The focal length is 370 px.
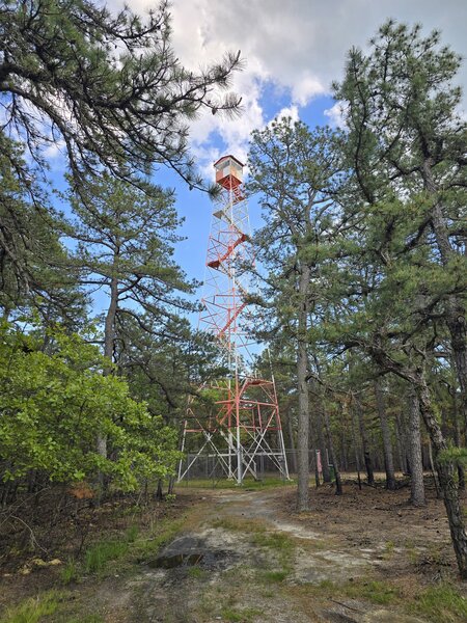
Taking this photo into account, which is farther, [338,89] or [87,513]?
[87,513]

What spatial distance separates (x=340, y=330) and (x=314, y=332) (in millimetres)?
372

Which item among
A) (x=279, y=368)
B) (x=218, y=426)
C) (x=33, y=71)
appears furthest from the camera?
(x=279, y=368)

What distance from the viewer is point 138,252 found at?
11141mm

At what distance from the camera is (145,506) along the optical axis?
968 centimetres

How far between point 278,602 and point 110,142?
539 centimetres

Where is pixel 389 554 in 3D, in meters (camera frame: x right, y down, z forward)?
(2.19, 3.41, 5.18)

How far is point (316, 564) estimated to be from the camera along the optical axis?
16.7 feet

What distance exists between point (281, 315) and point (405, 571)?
6.04 meters

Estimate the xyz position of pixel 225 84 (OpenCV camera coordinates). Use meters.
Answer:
(-0.08, -2.28, 3.72)

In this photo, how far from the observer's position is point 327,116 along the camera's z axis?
34.1 ft

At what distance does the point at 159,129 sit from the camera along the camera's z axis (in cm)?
410

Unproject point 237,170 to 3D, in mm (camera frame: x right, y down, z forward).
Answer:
(185, -7152, 18828)

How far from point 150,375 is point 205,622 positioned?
820 cm

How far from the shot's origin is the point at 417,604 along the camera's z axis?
11.4ft

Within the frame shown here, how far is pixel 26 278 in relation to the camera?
433cm

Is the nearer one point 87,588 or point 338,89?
point 87,588

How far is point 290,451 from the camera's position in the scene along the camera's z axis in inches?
869

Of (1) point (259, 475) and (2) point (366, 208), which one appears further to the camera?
(1) point (259, 475)

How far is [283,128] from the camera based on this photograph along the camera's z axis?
432 inches

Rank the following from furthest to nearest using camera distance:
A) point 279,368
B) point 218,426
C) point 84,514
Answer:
point 279,368, point 218,426, point 84,514

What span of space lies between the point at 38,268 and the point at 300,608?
307 inches

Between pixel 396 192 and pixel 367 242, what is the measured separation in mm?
1500
